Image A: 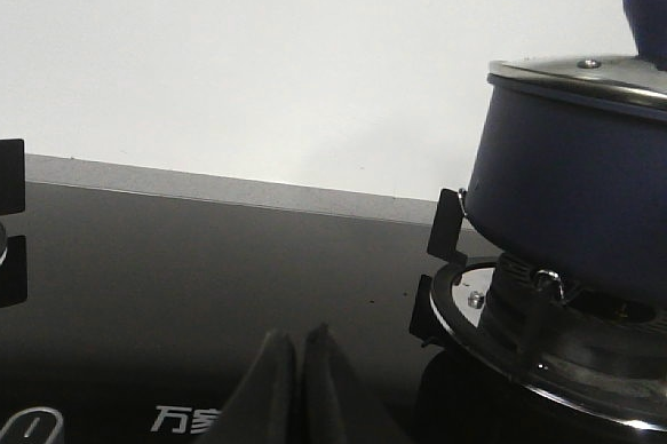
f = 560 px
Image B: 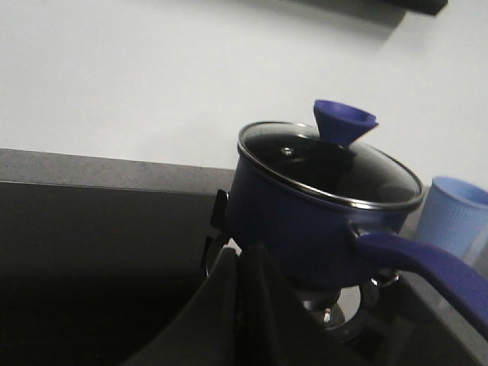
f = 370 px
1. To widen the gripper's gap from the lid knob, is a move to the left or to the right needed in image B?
left
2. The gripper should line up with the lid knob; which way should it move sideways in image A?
right
